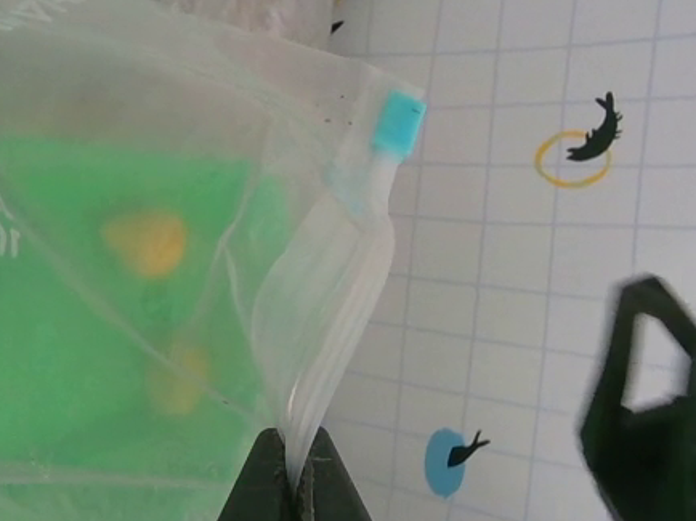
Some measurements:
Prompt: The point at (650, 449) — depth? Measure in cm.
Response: It's about 25.0 cm away.

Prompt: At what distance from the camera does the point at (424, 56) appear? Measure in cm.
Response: Estimated at 82.5 cm.

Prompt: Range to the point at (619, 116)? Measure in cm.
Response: It's roughly 73.7 cm from the lens.

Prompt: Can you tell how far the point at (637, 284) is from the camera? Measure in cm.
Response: It's 23.3 cm away.

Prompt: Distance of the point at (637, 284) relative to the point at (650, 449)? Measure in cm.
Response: 6.6 cm

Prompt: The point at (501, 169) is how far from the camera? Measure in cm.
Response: It's roughly 78.2 cm from the lens.

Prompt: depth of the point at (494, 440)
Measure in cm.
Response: Somewhere near 77.3 cm.

